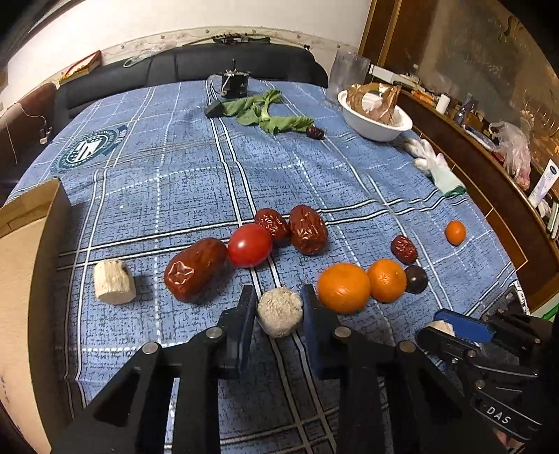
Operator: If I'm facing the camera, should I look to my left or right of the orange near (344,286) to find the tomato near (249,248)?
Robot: right
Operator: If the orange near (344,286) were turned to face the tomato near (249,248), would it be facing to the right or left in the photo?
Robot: left
